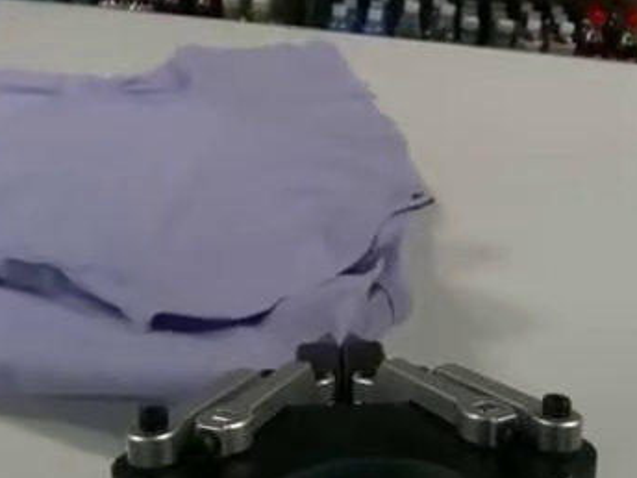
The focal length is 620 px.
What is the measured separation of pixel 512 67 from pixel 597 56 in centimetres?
94.5

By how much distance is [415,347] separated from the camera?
0.31m

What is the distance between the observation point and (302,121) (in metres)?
0.47

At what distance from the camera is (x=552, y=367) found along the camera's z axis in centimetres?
29.8

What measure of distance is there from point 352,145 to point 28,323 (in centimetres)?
24.1

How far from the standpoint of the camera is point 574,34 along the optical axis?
1384 millimetres

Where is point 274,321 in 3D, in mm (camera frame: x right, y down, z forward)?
(-20, 39, 292)

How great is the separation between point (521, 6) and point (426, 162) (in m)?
1.23

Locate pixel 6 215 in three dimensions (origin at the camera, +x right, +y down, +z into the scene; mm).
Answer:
(-181, -13, 369)

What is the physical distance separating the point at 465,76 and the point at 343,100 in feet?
0.48

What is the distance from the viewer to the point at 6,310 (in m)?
0.31

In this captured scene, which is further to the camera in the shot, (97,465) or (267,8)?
(267,8)

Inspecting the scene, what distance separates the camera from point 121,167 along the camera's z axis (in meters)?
0.41

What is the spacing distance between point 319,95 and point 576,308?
274 mm

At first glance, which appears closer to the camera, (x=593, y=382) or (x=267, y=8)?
(x=593, y=382)

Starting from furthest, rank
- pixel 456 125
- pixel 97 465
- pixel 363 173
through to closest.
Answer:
1. pixel 456 125
2. pixel 363 173
3. pixel 97 465

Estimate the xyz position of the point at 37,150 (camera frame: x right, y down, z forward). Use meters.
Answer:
(-0.189, -0.059, 0.427)

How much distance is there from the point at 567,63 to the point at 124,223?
1.552ft

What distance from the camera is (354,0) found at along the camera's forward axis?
1.50 meters

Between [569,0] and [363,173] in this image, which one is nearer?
[363,173]

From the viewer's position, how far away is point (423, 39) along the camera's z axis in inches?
56.34

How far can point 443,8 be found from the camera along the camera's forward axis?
4.562ft

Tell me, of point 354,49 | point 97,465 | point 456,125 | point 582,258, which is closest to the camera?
point 97,465
